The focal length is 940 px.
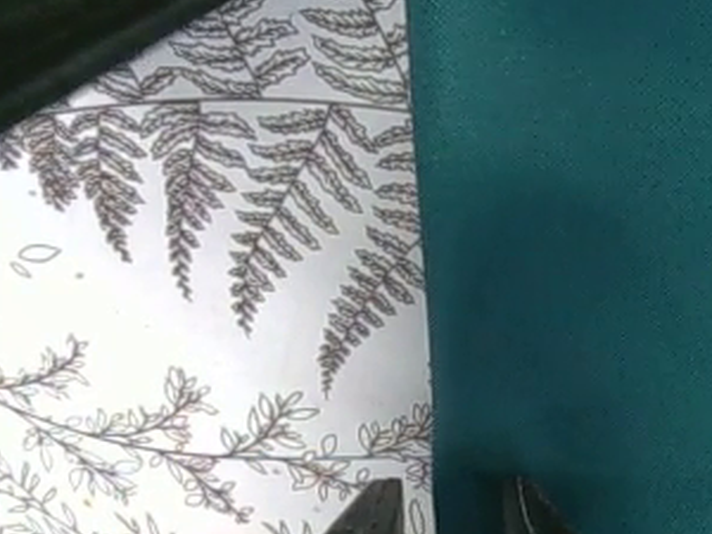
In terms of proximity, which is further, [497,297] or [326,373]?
[326,373]

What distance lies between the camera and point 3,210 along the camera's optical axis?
182mm

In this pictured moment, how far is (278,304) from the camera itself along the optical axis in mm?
168

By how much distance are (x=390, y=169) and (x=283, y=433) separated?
57 mm

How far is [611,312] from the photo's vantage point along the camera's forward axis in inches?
5.56

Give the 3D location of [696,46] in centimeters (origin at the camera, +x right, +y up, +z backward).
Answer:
(4.6, 3.0, -12.5)

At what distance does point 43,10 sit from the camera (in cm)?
9.5

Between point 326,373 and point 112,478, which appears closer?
point 326,373

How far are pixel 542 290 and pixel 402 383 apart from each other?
34mm

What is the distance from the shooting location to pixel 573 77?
13.2 cm

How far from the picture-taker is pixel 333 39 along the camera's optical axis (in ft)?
0.48

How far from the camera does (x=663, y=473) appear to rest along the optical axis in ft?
0.48

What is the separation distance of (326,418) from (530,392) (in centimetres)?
4.2

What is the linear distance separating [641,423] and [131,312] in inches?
3.77

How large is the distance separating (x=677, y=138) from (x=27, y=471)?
6.00 inches

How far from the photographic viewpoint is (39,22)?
0.10 meters

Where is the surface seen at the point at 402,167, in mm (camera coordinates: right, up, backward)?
(8, 15, -151)

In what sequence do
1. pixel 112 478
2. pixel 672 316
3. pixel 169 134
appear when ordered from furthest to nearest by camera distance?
pixel 112 478
pixel 169 134
pixel 672 316

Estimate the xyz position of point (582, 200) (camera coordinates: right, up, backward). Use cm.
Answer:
(3.4, 1.0, -13.7)

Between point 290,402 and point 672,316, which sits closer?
point 672,316

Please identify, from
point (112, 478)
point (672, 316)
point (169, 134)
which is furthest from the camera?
point (112, 478)

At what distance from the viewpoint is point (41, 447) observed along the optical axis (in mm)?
202

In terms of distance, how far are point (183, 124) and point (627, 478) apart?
0.309 ft
